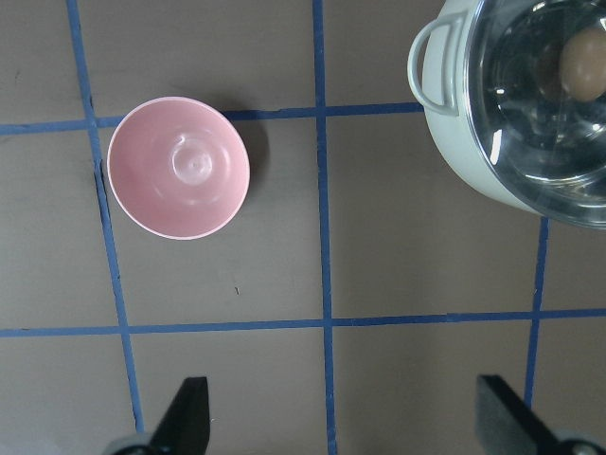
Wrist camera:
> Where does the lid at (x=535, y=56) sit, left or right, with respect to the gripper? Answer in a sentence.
For alignment with the lid at (x=535, y=56), the direction of travel is right.
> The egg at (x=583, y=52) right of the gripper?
yes
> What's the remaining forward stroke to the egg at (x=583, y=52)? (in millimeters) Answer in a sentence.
Moving straight along its axis, the tool tip reaches the level of the egg at (x=583, y=52) after 220 millimeters.
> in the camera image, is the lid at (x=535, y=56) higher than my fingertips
Yes.
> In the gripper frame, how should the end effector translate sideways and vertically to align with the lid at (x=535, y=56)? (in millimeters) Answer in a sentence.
It's 188 millimeters to the right and 184 millimeters up in the gripper's frame.
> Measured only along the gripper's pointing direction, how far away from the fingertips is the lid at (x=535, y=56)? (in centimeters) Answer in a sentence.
Along the tool axis, the lid at (x=535, y=56) sits beyond the tool tip by 24.1 centimeters.
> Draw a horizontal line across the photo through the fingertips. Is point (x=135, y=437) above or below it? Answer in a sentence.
In the photo, point (x=135, y=437) is below the fingertips.
